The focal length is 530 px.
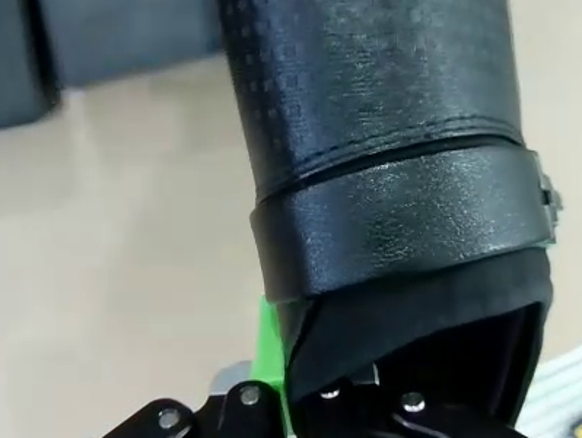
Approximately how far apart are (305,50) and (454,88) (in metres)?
0.03

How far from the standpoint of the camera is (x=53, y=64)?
1.092 feet

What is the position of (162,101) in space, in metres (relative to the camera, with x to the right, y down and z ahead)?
(-0.101, -0.091, 0.399)

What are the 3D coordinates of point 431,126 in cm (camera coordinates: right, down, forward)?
(2.5, -1.6, 9.1)

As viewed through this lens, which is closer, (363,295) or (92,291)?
(363,295)

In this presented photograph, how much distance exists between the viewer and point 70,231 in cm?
40.2

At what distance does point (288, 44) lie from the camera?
95 mm

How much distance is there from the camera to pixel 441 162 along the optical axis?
90 mm

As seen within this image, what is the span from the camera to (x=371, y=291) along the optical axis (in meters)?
0.09

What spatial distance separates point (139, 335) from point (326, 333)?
35.7 centimetres

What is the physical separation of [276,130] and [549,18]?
457 millimetres

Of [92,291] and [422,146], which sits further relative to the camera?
[92,291]

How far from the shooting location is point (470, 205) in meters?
0.09

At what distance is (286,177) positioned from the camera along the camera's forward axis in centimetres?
10.0

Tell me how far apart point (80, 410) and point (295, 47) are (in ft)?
1.40

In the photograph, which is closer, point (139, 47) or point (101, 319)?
point (139, 47)

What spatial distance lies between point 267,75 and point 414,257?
0.04 m

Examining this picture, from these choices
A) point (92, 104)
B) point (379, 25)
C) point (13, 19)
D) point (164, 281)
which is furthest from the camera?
point (164, 281)

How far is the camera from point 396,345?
0.09 meters

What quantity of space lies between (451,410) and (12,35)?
337 millimetres

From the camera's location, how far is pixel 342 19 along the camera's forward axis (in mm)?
91

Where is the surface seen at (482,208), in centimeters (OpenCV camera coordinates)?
(3.4, -0.2, 9.1)

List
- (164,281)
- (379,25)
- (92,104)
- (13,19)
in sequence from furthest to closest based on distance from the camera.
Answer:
1. (164,281)
2. (92,104)
3. (13,19)
4. (379,25)
